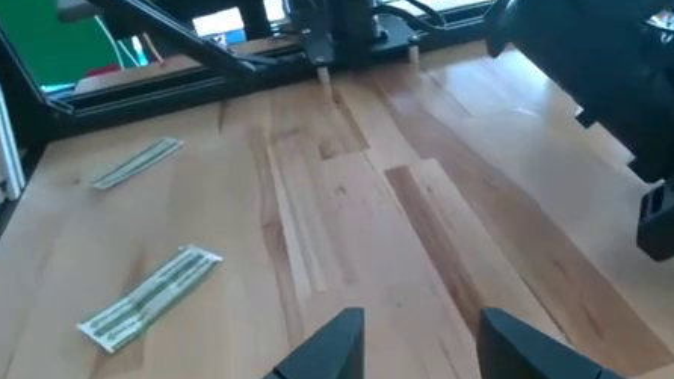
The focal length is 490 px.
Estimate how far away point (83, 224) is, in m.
0.40
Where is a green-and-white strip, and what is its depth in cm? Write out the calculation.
Position in the image: (124, 319)
Endpoints: (94, 340), (211, 254)
Apparent span = √((211 - 94)² + (340 - 254)²) = 145 px
True span ≈ 8.9 cm
Distance from the camera = focal length × true span / apparent span = 490 × 8.9 / 145 = 30.1 cm
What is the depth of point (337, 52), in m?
0.55
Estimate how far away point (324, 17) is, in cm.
55.4
